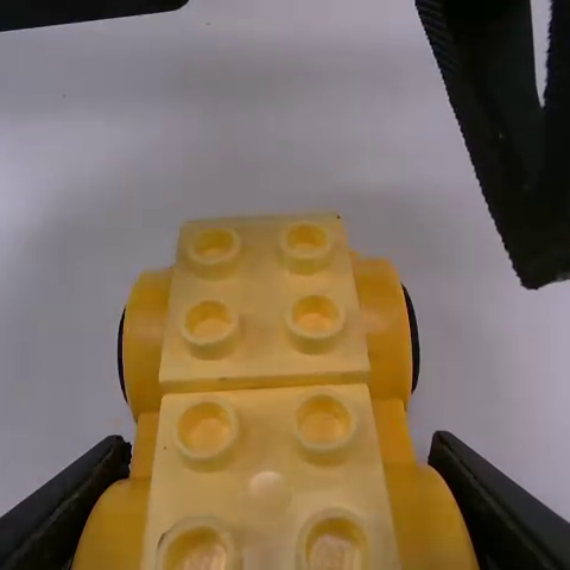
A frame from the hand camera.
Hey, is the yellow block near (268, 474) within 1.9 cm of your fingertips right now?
No

